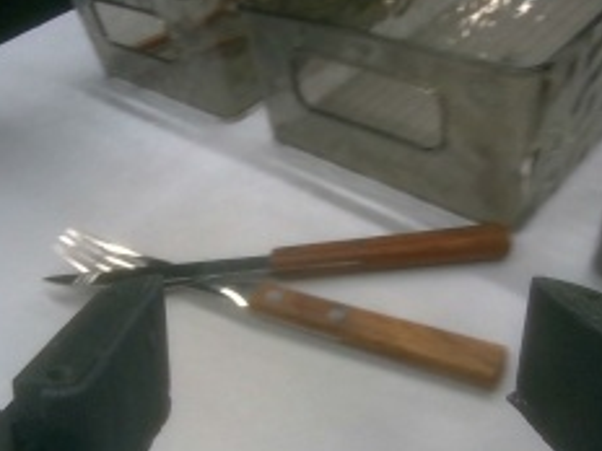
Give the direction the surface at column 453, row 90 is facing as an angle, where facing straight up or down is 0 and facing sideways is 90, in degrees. 89
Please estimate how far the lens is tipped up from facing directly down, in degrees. 48
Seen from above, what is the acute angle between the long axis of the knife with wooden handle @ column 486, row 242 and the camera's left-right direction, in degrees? 2
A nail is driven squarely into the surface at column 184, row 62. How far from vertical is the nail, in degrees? 89
